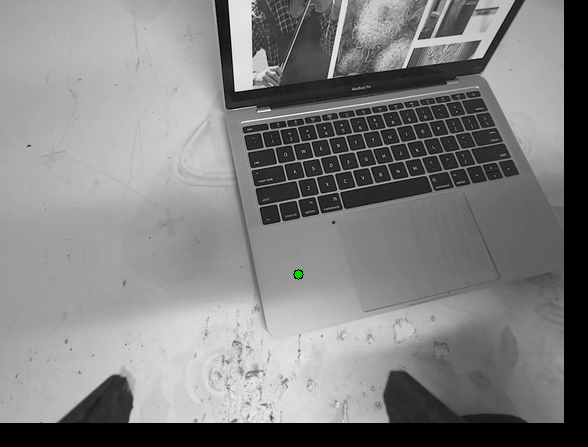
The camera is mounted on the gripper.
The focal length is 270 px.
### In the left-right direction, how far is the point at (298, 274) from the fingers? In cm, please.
3.5 cm right, approximately.

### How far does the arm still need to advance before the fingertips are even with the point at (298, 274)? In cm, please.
13.6 cm along the approach axis.

